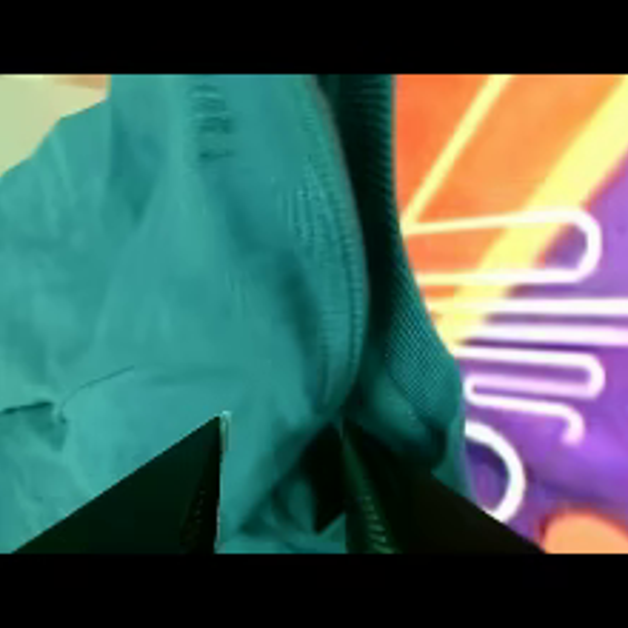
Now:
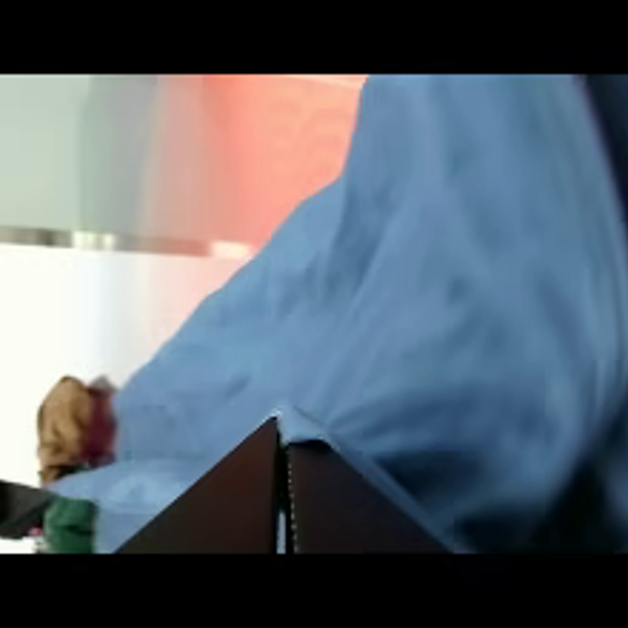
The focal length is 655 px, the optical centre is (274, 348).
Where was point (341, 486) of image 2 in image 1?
on the gripper
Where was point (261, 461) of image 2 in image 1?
on the gripper
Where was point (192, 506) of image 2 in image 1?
on the gripper
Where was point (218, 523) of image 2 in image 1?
on the gripper
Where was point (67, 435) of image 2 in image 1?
out of view
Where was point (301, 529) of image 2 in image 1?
on the gripper
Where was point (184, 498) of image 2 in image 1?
on the gripper
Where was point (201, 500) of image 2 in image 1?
on the gripper
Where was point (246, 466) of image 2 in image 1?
on the gripper
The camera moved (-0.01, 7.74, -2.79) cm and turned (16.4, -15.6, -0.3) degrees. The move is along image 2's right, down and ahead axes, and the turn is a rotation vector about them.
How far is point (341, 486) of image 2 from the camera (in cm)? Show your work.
Same point in image 1: it moves with the camera, so can't triangulate
Estimated depth ≈ 14.7 cm
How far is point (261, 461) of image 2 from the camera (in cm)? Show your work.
Same point in image 1: it moves with the camera, so can't triangulate
Estimated depth ≈ 16.3 cm
